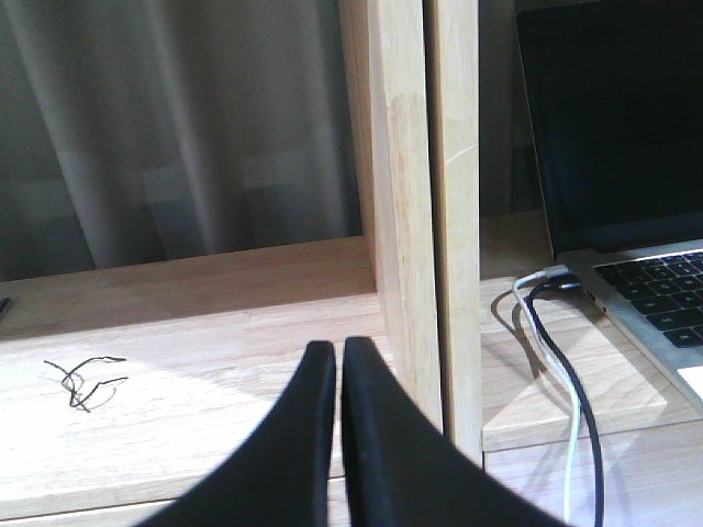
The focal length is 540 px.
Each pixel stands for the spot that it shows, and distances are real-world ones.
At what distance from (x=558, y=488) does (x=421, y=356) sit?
0.144 meters

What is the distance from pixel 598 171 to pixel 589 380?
20.9cm

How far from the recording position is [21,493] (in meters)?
0.320

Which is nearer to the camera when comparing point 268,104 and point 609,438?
point 609,438

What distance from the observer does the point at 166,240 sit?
0.653 m

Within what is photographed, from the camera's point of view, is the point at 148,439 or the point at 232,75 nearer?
the point at 148,439

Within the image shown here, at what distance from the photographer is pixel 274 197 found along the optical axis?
25.47 inches

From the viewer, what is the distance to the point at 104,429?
1.177 ft

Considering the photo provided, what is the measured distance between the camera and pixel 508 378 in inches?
14.32

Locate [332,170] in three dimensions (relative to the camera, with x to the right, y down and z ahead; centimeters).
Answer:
(-0.8, -8.2, 63.5)

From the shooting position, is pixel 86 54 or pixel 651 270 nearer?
pixel 651 270

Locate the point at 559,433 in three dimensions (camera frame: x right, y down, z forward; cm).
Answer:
(13.3, 11.6, 33.0)

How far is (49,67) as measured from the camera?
567 mm

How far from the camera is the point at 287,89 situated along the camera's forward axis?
1.966 feet

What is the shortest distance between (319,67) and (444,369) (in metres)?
0.391

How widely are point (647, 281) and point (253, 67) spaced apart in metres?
0.430

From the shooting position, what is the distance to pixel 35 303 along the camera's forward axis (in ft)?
1.770
